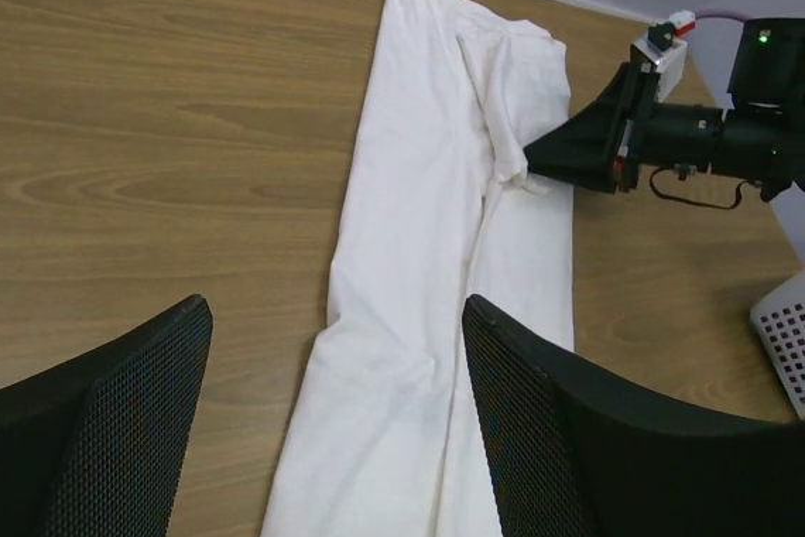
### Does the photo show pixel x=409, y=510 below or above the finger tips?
below

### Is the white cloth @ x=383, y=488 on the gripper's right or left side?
right

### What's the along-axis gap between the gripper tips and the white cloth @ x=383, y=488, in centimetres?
2.6 cm

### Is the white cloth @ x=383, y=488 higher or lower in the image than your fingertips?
lower

